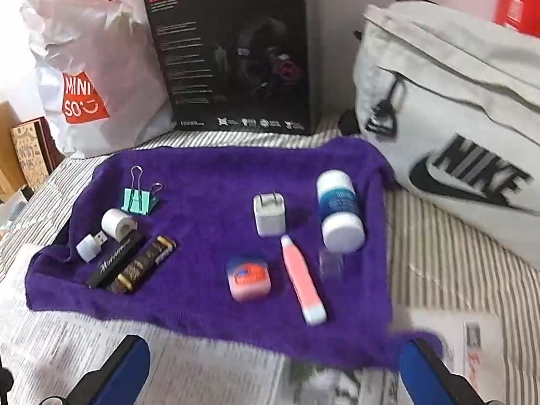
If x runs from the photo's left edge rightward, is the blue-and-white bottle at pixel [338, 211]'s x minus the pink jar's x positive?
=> Yes
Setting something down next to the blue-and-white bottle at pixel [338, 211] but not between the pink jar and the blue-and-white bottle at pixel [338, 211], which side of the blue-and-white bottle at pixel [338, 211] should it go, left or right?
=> Right
